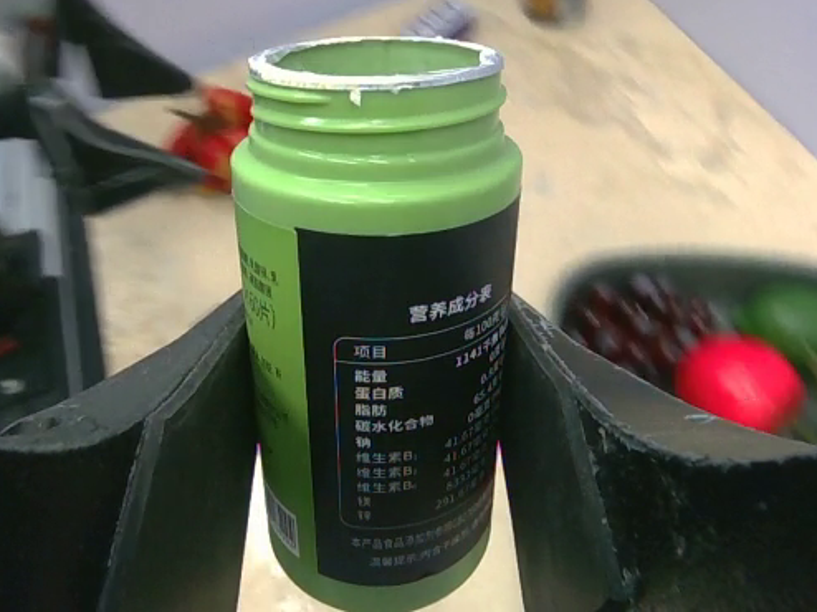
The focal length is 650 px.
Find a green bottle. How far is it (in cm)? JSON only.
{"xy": [376, 169], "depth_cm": 9.1}
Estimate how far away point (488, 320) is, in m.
0.11
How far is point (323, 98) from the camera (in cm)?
8.8
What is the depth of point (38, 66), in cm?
38.5
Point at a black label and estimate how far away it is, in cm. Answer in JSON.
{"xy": [404, 313], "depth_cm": 9.8}
